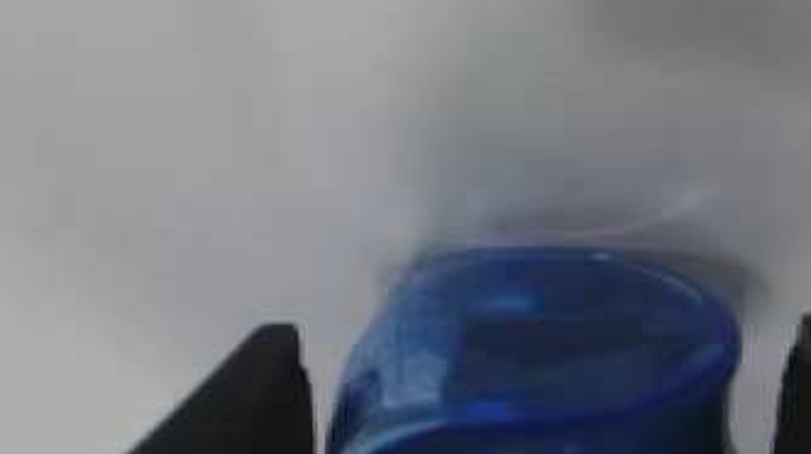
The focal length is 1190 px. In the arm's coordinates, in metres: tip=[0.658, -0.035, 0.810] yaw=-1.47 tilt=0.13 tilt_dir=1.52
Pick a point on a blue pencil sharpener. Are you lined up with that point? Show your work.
Blue pencil sharpener: pixel (538, 408)
Spot straight below the gripper: (538, 352)
Gap right in the picture ≈ 0.001 m
Gap up in the picture ≈ 0.005 m, after correcting for the viewing angle (in raw pixels, the point is below the landing spot)
Picture right, in the arm's axes = (cos(yaw), sin(yaw)) = (cos(-1.47), sin(-1.47)) = (0.101, -0.995)
Picture up, in the arm's axes = (-sin(yaw), cos(yaw)) = (0.995, 0.101)
Move = gap right * picture right + gap up * picture up = 0.001 * (0.101, -0.995) + 0.005 * (0.995, 0.101) = (0.005, 0.000) m
Target = tip + move = (0.658, -0.035) + (0.005, 0.000) = (0.663, -0.035) m
Distance to move = sqrt(0.005^2 + 0.000^2) = 0.005 m
Lined up (within 0.02 m)? 0.005 < 0.02, so yes
